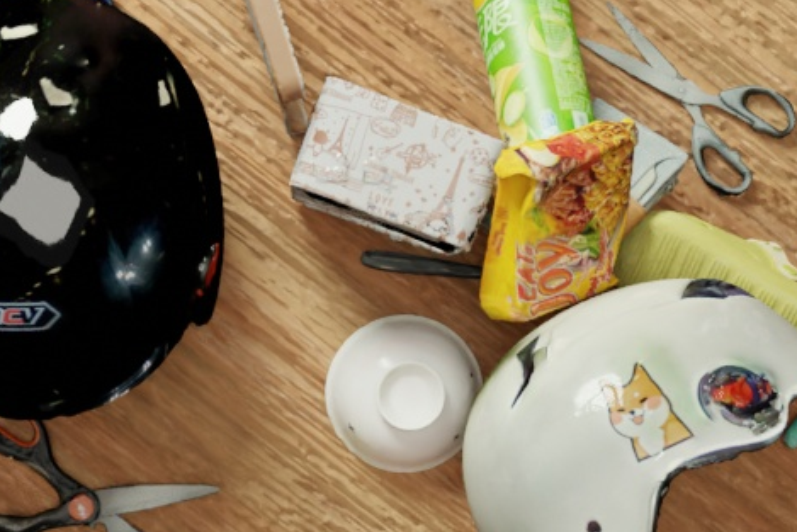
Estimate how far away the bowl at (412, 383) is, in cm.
113.5
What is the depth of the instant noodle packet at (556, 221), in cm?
102.9
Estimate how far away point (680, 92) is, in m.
1.17
